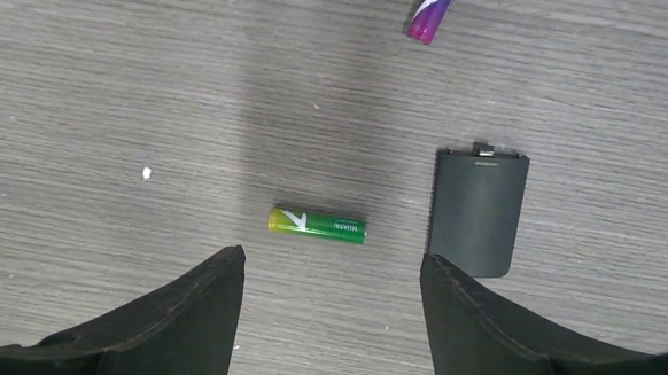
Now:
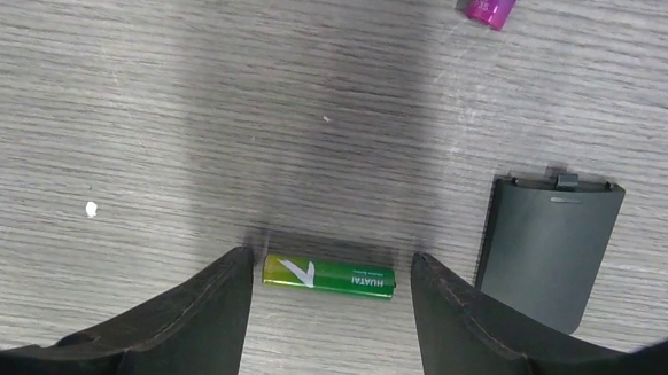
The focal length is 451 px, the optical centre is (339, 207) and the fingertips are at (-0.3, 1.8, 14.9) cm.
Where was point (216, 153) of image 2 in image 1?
[238, 130]
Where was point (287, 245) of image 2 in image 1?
[287, 202]
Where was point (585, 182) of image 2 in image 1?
[501, 154]
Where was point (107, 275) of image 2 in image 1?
[152, 226]
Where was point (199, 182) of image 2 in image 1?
[225, 153]
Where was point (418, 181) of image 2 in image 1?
[382, 153]
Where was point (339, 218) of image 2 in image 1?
[325, 181]
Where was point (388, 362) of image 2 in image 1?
[364, 304]
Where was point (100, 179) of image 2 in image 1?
[155, 150]
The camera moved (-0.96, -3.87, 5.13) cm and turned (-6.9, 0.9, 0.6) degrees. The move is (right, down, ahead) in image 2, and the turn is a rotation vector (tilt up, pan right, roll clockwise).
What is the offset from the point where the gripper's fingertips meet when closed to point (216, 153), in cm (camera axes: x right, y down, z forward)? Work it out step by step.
Match in image 1: (238, 130)
Lens distortion: small
Without the rotation = (238, 130) rotated by (6.9, -0.9, -0.6) degrees = (226, 73)
Parallax in y = 73 − 153 = -80 px
Pixels from centre = 73 − 207 = -134 px
Depth = (focal length × move down − pixels from centre × move ahead) ÷ parallax = (451 × (-3.87) − (-134) × 5.13) ÷ (-80) = (-1745.37 − (-687.42)) ÷ (-80) = -1057.95 ÷ (-80) = 13.2 cm
Right of the camera = (x − centre x) × depth ÷ focal length = (216 − 339) × 13.2 ÷ 451 = -3.6 cm
Down from the camera = (y − centre y) × depth ÷ focal length = (153 − 207) × 13.2 ÷ 451 = -1.6 cm
From the fingertips = (right, down, depth) − fingertips = (-3.6, -1.6, 13.2) − (-0.3, 1.8, 14.9) = (-3.3, -3.4, -1.7) cm
Between the fingers? no
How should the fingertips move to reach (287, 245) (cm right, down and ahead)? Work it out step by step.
Match in image 1: (287, 202)
Lens distortion: small
Without the rotation = (287, 202) rotated by (6.9, -0.9, -0.6) degrees = (279, 148)
Parallax in y = 148 − 245 = -97 px
Pixels from centre = 148 − 207 = -59 px
Depth = (focal length × move down − pixels from centre × move ahead) ÷ parallax = (451 × (-3.87) − (-59) × 5.13) ÷ (-97) = (-1745.37 − (-302.67)) ÷ (-97) = -1442.7 ÷ (-97) = 14.9 cm
Right of the camera = (x − centre x) × depth ÷ focal length = (287 − 339) × 14.9 ÷ 451 = -1.7 cm
Down from the camera = (y − centre y) × depth ÷ focal length = (245 − 207) × 14.9 ÷ 451 = 1.3 cm
From the fingertips = (right, down, depth) − fingertips = (-1.7, 1.3, 14.9) − (-0.3, 1.8, 14.9) = (-1.4, -0.5, 0.0) cm
Between the fingers? yes
